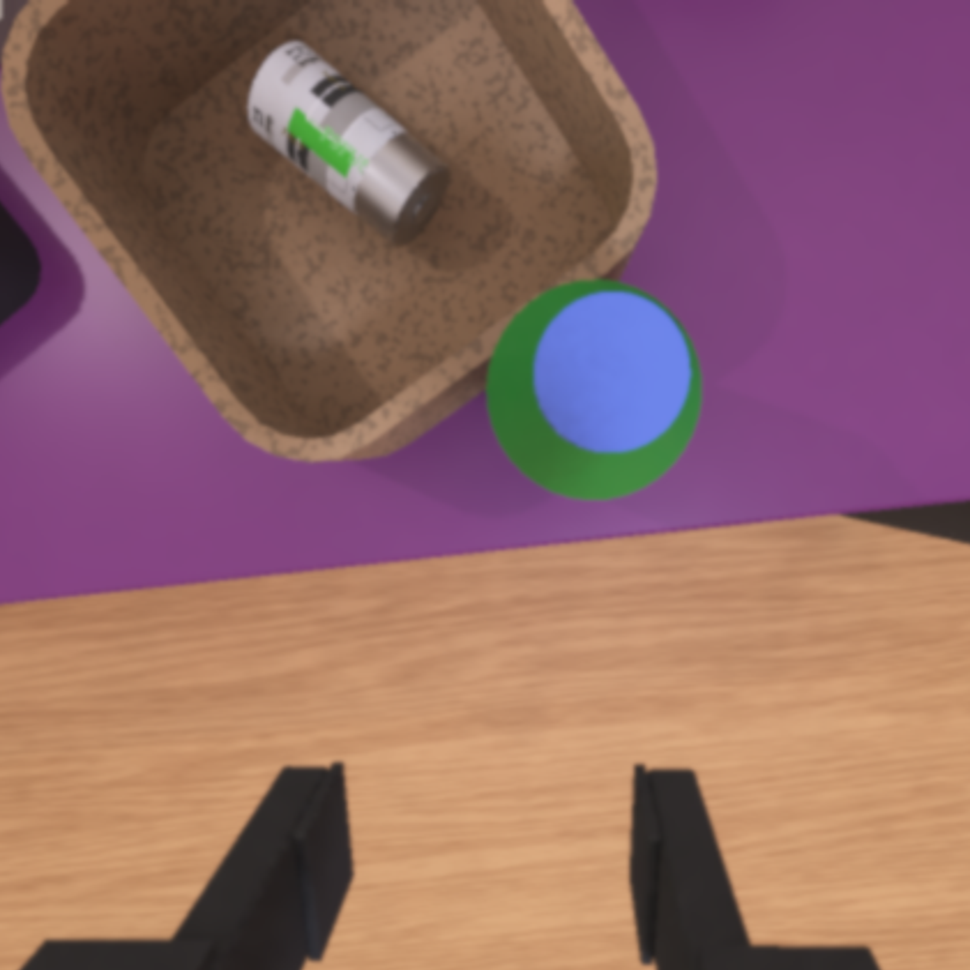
the bottle L/R of the gripper = Right
the battery distance from fingertips = 8.6 inches
three-part TCP move to the bin @ [289, 252] = 3.6 inches to the left, 4.2 inches up and 7.5 inches forward
gripper advance to level with the point at [353, 169] = 6.4 inches
the point at [17, 210]/the point at [558, 441] closer to jaws = The point at [558, 441]
fingertip-to-point at [353, 169] lateral offset = 2.3 inches to the left
fingertips to the bottle along approach axis = 1.8 inches
EE-frame vertical error the bottle = 2.5 inches up
